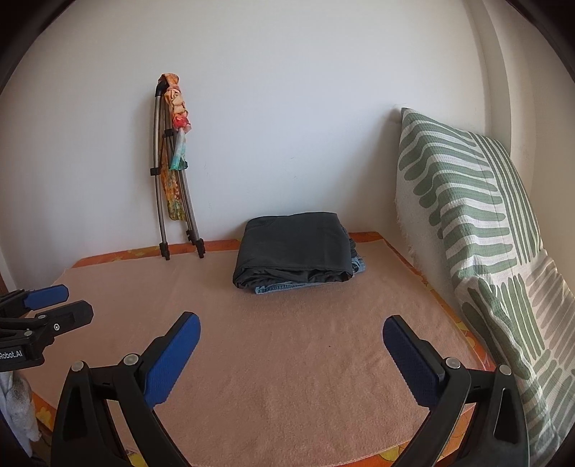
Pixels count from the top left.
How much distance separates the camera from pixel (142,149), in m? 0.507 metres.
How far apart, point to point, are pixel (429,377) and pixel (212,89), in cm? It's about 68.5 centimetres.
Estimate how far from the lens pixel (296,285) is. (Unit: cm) I'd estimate 44.5 centimetres.
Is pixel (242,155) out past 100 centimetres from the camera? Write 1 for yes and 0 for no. 0
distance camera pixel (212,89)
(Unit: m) Approximately 0.465 metres.
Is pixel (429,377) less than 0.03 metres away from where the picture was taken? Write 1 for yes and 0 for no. 0
